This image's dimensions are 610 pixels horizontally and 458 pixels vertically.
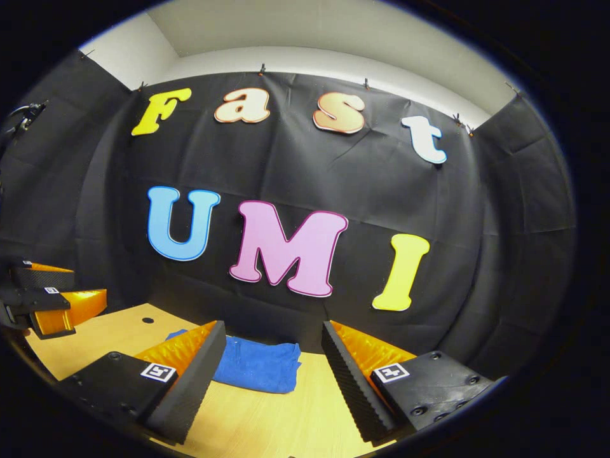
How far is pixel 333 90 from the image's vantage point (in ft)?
2.044

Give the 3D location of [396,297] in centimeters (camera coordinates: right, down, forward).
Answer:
(32.6, 25.9, 62.1)

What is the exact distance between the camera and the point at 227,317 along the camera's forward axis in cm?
65.9

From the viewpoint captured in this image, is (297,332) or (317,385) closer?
(317,385)

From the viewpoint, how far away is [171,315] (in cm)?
65.4

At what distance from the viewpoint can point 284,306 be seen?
0.644m

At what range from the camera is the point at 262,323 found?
2.153ft

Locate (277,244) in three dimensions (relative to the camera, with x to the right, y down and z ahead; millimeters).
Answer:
(-84, 54, 619)

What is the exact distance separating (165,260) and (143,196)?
0.310m

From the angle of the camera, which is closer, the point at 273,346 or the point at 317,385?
the point at 317,385

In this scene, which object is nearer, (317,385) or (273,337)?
(317,385)

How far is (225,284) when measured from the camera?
25.60 inches

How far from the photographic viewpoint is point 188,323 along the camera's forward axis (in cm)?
64.6

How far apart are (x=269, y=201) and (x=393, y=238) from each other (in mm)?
420

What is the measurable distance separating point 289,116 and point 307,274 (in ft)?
2.008

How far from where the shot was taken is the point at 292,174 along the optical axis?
24.20 inches

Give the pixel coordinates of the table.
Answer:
(240, 426)

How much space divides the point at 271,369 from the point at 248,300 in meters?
0.291
